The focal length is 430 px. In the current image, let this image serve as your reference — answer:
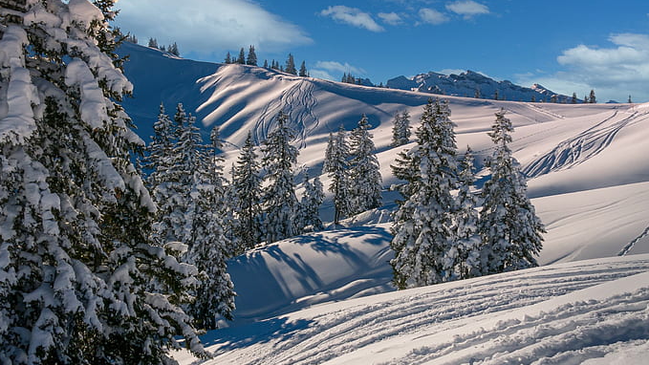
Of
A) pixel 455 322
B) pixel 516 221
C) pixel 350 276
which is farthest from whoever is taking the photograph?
pixel 350 276

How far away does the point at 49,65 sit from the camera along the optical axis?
584 centimetres

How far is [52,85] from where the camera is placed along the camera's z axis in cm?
565

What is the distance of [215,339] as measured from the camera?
15407 millimetres

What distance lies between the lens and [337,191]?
51924 millimetres

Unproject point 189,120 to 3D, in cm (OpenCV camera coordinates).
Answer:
(-848, -388, 2729)

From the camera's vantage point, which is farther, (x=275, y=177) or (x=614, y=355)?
(x=275, y=177)

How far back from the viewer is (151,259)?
6.57 m

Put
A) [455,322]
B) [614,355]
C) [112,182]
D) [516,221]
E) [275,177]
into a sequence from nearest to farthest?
[614,355] → [112,182] → [455,322] → [516,221] → [275,177]

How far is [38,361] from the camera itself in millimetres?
5065

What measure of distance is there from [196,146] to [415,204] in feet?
46.0

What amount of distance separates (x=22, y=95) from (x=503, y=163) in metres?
20.9

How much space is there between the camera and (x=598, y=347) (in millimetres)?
5151

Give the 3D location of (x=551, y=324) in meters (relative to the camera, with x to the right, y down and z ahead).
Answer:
(3.22, 2.01, 6.08)

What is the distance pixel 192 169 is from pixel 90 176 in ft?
64.3

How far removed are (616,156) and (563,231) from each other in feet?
95.1

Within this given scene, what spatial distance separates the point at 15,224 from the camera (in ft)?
17.0

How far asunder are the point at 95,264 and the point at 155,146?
828 inches

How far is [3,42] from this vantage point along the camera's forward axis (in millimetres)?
5132

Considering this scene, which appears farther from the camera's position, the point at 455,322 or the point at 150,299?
the point at 455,322

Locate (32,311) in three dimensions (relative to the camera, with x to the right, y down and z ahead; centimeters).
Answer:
(-371, 165, 554)

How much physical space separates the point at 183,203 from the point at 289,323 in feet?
40.1

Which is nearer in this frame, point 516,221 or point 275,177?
point 516,221
